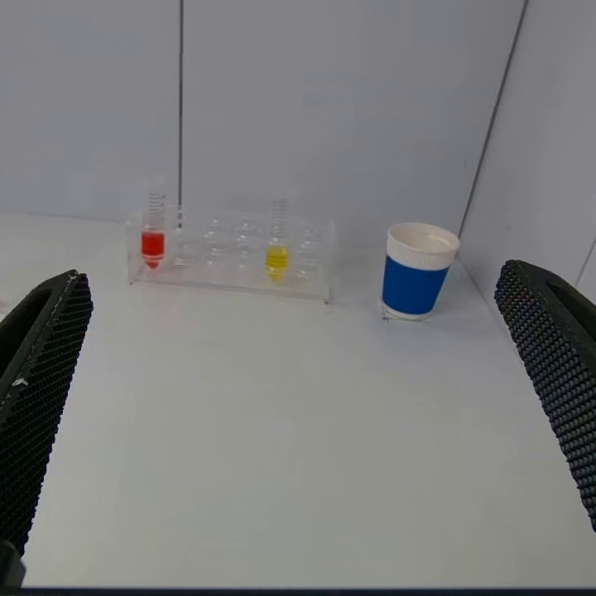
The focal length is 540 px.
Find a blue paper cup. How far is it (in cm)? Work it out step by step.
Location: (423, 245)
Endpoints: (415, 319), (425, 224)
Size in pixels = √((425 − 415)² + (319 − 224)²) = 96 px
Actual size ≈ 10.9 cm
Depth = focal length × actual size / size in pixels = 540 × 10.9 / 96 = 61.3 cm
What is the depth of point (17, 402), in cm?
8.6
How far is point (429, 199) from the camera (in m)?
0.739
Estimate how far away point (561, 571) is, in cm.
34.8
